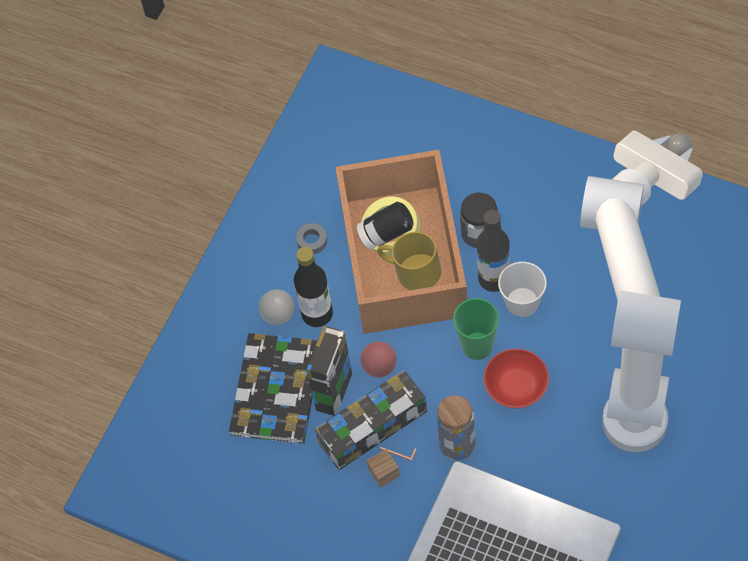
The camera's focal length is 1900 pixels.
Camera-to-jar at [385, 225] range (metres)?

About 3.56 metres

What's the distance to the ball at [680, 143] from the camera position (metres)?

About 3.38 metres

How far would I have to move to get from the point at [418, 307] to the ball at [680, 143] in a straight line (metres)?

About 0.56 metres

What depth does the camera see the point at [432, 483] at (metres)?

About 3.43 metres

